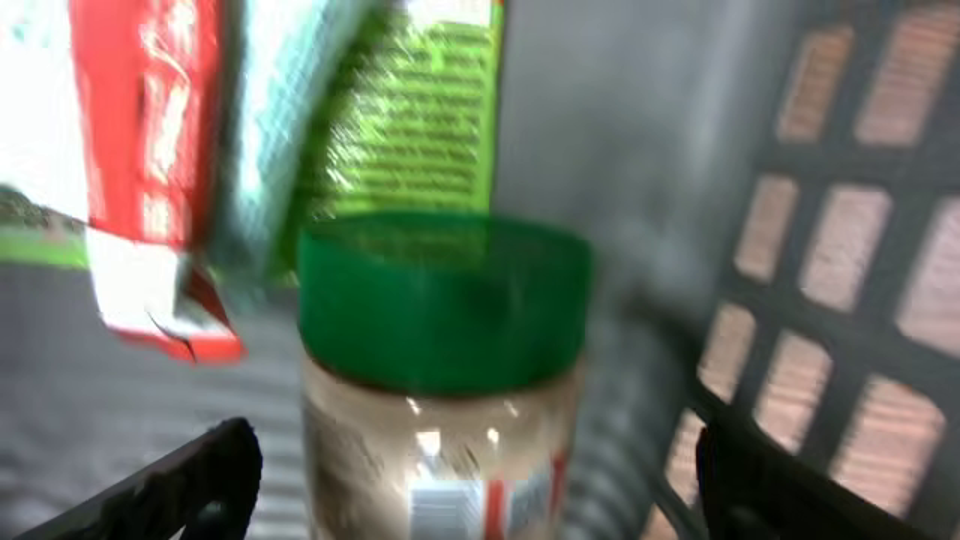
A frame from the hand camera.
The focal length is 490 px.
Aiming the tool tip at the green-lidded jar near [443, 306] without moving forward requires 0.6 cm left and 3.0 cm up.
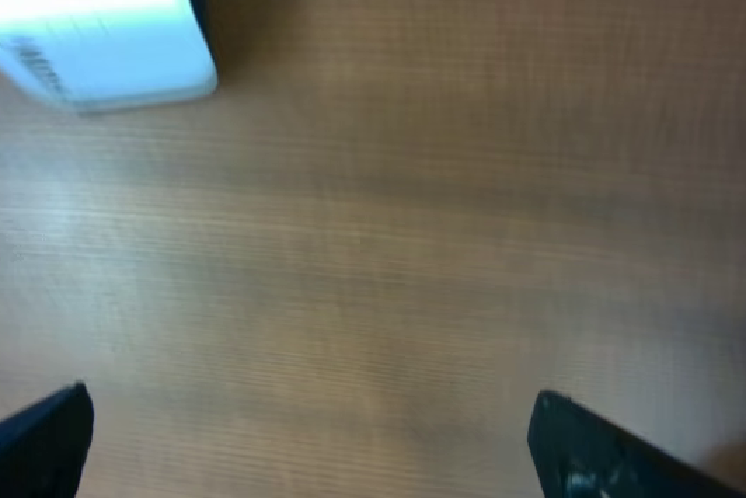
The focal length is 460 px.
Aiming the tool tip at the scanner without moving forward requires 9.0 cm left and 6.7 cm up.
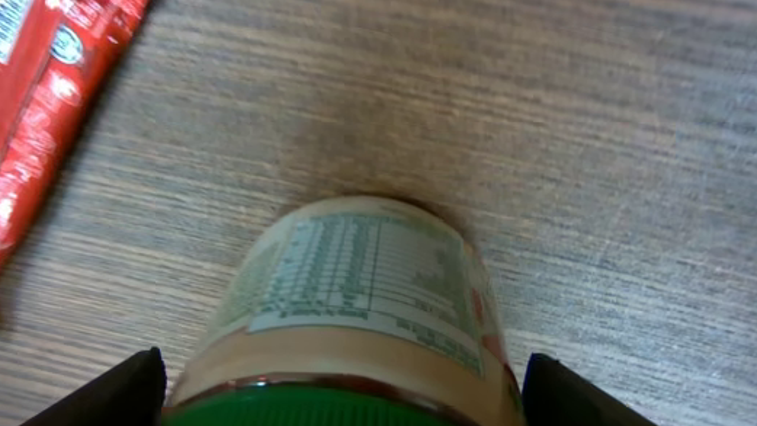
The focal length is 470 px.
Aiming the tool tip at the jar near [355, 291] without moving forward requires 0.2 cm right and 2.5 cm up.
